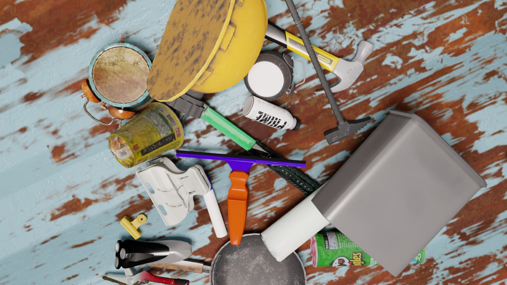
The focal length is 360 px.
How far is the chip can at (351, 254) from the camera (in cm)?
74.3
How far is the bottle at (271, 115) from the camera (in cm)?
69.3
